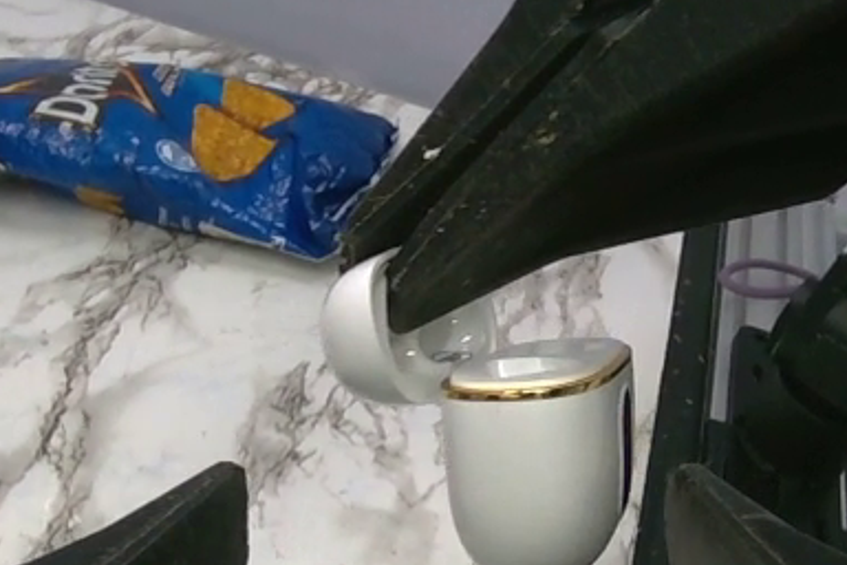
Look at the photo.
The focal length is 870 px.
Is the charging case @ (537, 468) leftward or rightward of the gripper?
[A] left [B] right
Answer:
B
